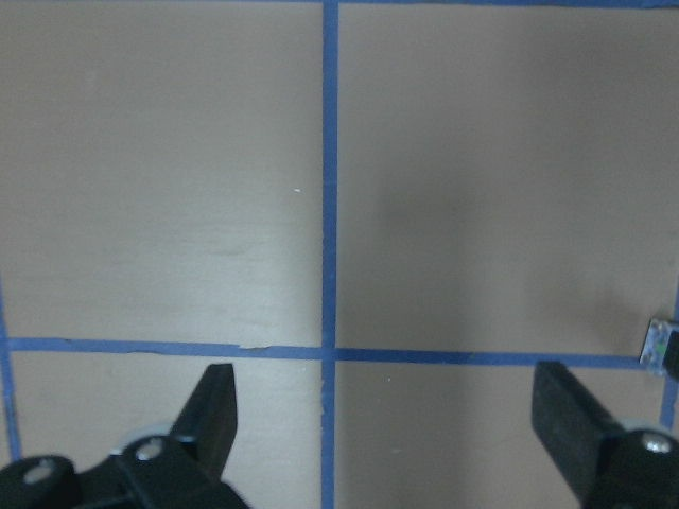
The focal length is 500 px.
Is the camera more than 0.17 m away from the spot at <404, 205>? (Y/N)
Y.
